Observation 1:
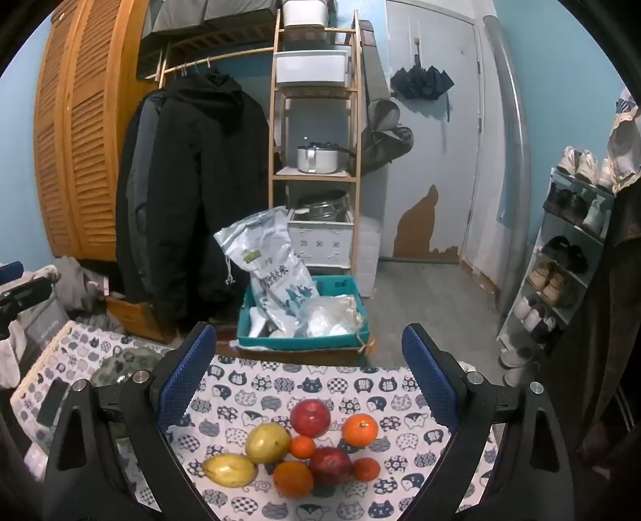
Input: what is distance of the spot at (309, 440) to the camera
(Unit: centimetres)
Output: About 32.4 cm.
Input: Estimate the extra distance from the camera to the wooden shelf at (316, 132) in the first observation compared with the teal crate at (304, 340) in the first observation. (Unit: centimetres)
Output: My estimate is 36.8 cm.
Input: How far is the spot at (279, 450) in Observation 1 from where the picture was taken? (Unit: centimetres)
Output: It's roughly 29.6 cm from the lens.
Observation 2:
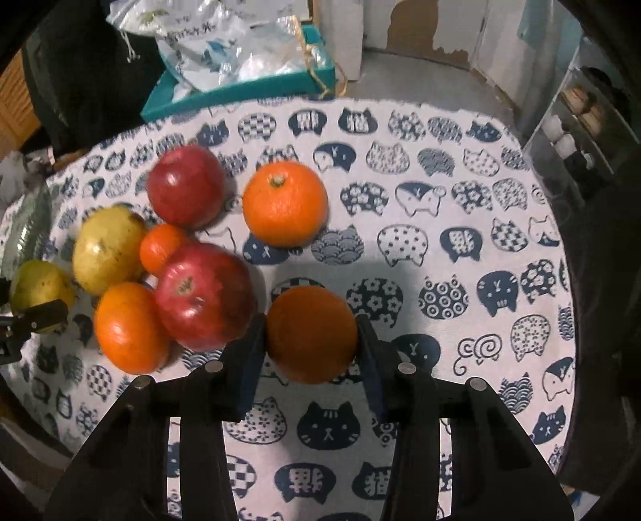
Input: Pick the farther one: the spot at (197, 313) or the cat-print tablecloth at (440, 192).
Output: The cat-print tablecloth at (440, 192), I'd say.
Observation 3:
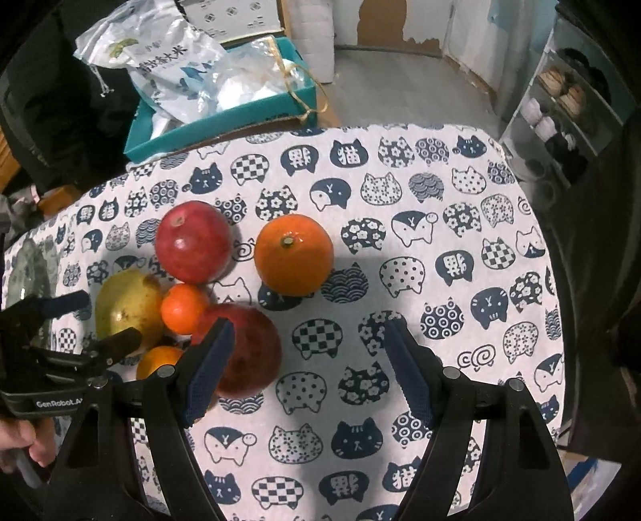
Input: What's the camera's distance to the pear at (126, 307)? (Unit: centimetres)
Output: 15.3 cm from the camera.
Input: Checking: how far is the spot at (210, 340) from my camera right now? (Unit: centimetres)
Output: It's about 9.3 cm away.
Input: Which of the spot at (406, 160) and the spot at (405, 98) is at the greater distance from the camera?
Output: That's the spot at (405, 98).
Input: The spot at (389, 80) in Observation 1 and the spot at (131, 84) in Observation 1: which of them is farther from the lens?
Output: That's the spot at (389, 80) in Observation 1.
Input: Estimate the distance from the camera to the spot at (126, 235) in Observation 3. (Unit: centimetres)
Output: Roughly 23.4 cm.
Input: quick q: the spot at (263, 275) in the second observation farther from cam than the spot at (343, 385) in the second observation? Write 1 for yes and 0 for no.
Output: 1
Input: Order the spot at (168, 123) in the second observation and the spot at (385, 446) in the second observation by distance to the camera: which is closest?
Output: the spot at (385, 446) in the second observation
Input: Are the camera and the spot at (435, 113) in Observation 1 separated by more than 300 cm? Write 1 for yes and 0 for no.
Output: 0
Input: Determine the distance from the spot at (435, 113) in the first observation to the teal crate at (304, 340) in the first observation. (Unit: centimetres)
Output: Straight line: 155.2 cm.
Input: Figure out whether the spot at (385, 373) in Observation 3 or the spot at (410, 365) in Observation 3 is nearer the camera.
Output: Should be the spot at (410, 365) in Observation 3.
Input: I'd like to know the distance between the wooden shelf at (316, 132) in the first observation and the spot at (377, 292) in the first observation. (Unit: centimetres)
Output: ~93.2 cm
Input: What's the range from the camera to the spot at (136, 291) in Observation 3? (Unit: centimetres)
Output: The camera is 16.3 cm from the spot at (136, 291) in Observation 3.
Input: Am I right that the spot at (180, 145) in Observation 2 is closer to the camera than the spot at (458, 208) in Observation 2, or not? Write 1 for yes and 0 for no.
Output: 0
